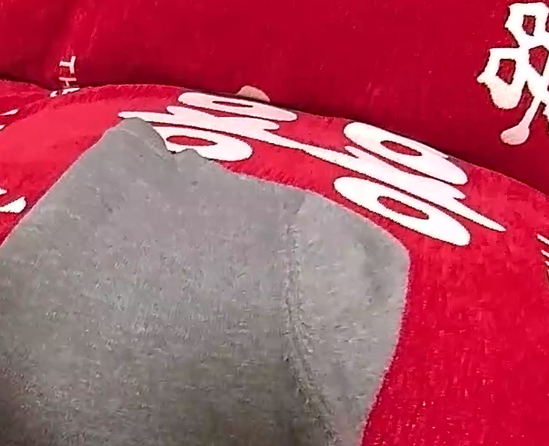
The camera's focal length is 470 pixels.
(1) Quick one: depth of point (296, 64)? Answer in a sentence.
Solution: Seen from the camera, point (296, 64) lies at a depth of 52.1 centimeters.
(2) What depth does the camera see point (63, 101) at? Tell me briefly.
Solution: From the lens, point (63, 101) is about 52.9 centimeters away.
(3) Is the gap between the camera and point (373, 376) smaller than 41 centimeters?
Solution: yes
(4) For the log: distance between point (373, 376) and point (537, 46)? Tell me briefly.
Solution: Straight-line distance, point (373, 376) to point (537, 46): 45.1 centimeters.
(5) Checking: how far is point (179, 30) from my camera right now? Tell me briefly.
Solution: Point (179, 30) appears at a camera distance of 52.4 centimeters.
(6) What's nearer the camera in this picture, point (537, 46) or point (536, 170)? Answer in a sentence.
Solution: When point (537, 46) and point (536, 170) are compared by distance to the camera, the closer is point (537, 46).
